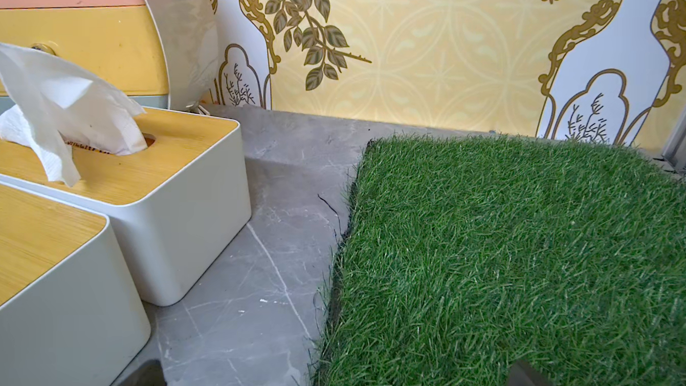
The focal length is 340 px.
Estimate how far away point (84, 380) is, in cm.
20.3
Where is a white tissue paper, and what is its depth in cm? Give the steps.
Location: (68, 106)
Edge pixels: (32, 149), (80, 67)
Size in the image = sqrt((80 - 32)**2 + (149 - 67)**2) = 95 px
Physical size ~ 5.7 cm
Depth = focal length * physical size / size in the image = 340 * 5.7 / 95 = 20.4 cm
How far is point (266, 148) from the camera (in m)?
0.478
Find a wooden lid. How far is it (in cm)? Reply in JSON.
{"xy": [17, 232], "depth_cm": 20.0}
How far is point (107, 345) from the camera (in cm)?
21.3
